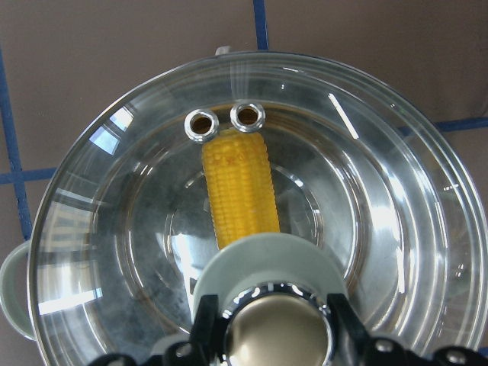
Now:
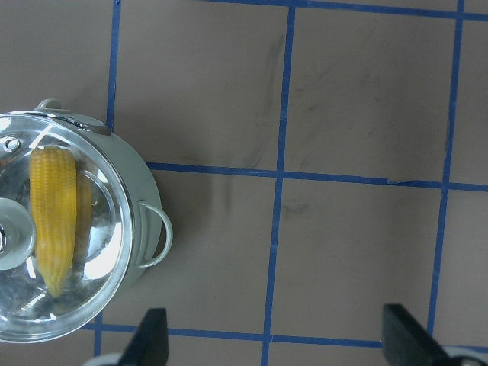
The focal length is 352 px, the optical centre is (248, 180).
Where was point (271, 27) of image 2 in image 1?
out of view
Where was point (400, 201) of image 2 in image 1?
out of view
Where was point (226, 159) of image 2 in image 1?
[443, 110]
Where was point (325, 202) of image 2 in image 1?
out of view
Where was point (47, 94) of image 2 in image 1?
[165, 57]
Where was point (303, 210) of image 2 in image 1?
out of view
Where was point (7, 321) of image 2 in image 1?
out of view
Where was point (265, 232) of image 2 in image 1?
out of view
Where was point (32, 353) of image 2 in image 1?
out of view
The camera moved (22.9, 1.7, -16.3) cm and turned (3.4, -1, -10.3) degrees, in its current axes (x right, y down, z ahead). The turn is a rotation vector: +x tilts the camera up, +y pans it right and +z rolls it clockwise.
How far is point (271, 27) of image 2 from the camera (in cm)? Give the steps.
Same point in image 1: out of view, so can't triangulate
Estimated depth ≈ 48.6 cm
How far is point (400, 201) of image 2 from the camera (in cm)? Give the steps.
Same point in image 1: out of view, so can't triangulate
Estimated depth ≈ 50.1 cm
